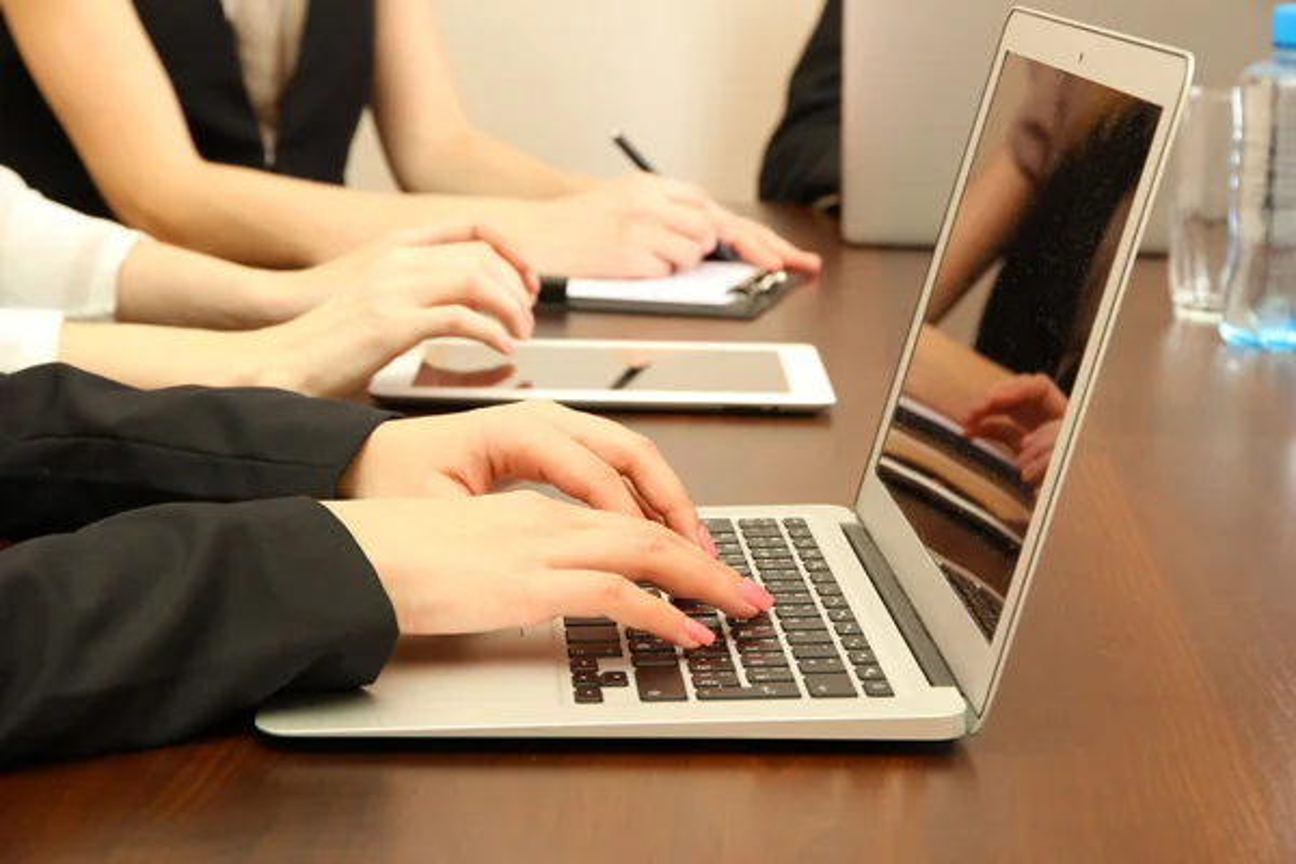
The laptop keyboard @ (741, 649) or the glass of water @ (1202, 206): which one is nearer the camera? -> the laptop keyboard
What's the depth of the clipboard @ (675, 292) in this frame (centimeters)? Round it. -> 159 cm
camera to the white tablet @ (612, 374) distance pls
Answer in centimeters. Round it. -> 139 cm
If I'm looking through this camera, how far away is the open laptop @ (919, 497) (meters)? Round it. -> 1.10 m
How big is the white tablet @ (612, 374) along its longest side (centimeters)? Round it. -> 23 cm
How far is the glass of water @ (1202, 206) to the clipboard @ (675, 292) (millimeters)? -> 315 mm
